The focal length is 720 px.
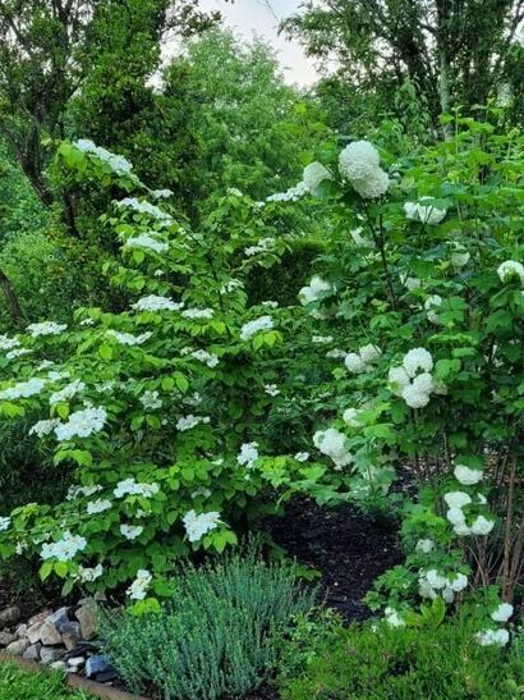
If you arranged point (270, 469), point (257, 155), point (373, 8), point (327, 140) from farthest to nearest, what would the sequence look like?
point (257, 155)
point (373, 8)
point (270, 469)
point (327, 140)

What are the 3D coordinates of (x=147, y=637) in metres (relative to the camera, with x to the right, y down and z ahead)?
(-0.44, 1.10, 2.72)

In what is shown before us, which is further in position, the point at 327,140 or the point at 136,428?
the point at 136,428

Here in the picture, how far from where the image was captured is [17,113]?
6.37 m

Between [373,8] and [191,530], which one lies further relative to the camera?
[373,8]

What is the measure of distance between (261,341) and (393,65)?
26.5 feet

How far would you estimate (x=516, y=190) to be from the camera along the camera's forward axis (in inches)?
83.0

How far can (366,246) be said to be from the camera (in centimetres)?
245

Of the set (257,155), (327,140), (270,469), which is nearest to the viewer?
(327,140)

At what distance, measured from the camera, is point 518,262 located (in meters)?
2.08

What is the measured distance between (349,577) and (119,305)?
7.95 feet

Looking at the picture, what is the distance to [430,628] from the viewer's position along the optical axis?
2.27m

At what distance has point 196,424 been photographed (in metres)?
3.31

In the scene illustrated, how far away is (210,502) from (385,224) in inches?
57.6

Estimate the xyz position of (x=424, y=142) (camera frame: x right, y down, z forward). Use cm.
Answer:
(95, -120, 420)

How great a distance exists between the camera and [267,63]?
1841 cm

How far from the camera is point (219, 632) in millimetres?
2641

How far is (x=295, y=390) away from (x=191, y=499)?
768mm

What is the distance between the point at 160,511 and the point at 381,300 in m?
1.26

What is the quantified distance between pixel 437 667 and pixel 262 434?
1665mm

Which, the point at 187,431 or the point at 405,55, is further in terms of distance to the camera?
the point at 405,55

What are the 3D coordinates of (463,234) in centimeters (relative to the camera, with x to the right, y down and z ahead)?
(65, -37, 232)

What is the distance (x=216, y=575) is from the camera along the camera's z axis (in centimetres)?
297
